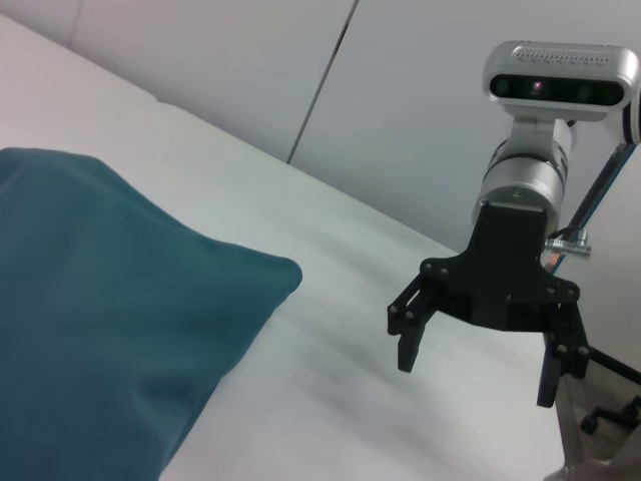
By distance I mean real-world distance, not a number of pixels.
distance between point (362, 33) and point (17, 313):
25 inches
point (30, 97) distance from viewpoint:
27 inches
point (362, 33) depth value:
32 inches
point (274, 230) depth from viewpoint:
25 inches
point (252, 215) range from camera:
25 inches
depth to point (17, 313):
13 inches
